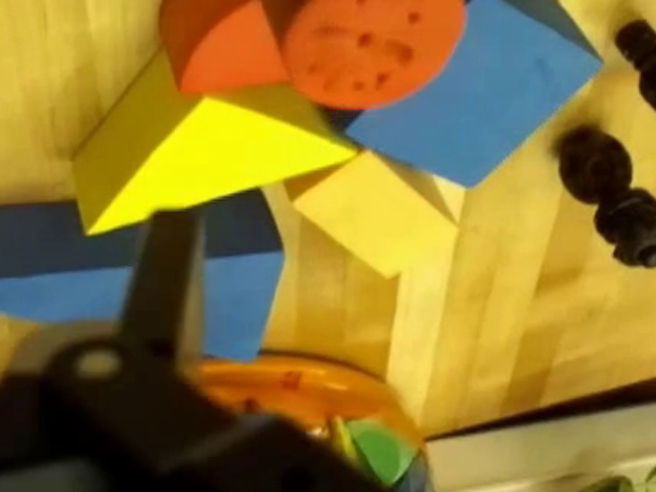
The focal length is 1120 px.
Operator: Relative to pixel <168, 372>, how far back does pixel <2, 102> sit? Give it in millimetres.
Robot: ~276 mm.
Operator: Looking at this photo, is pixel <192, 160> or pixel <186, 463> farther from where the picture was taken?
Robot: Pixel <192, 160>.
Operator: how far away is pixel <512, 469> from the camera in this shot
Give it in millimetres.
Robot: ~657 mm.
Operator: From this vantage point, how far off is pixel <507, 249>? Give it in millimetres.
Robot: ~556 mm.
Operator: Measure the straight-line distance from pixel <186, 463> to pixel <2, 102>. Give it in millimetres.
Robot: ~323 mm.
Operator: How far away does pixel <245, 162> sit from the point where this was shot? Give it in millimetres.
Robot: ~396 mm.
Operator: Tell me the distance between pixel <512, 469> and pixel <192, 160>. Give it in millimetres.
Robot: ~346 mm.
